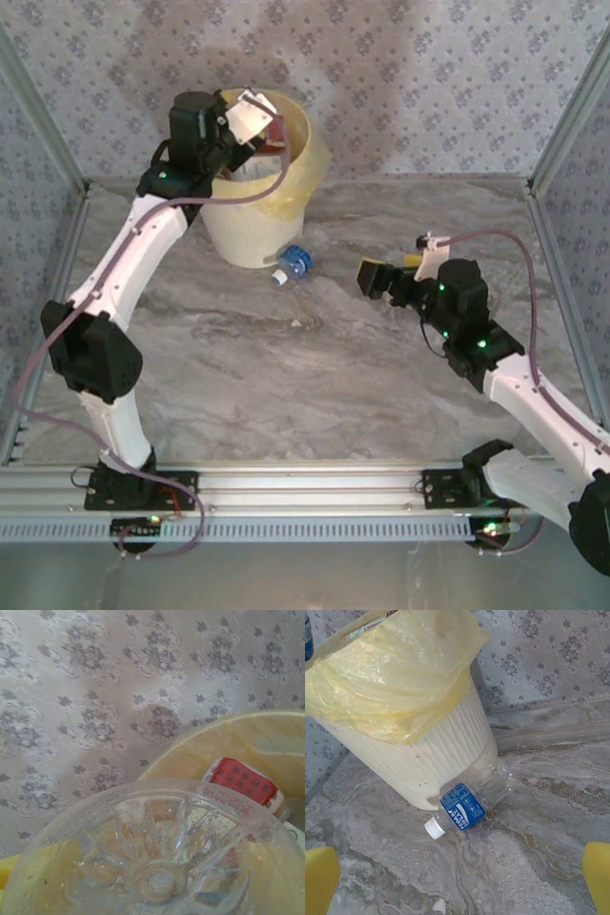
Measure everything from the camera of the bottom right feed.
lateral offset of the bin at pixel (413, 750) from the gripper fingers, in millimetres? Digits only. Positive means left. 61
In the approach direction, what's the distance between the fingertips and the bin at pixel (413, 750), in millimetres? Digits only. 249
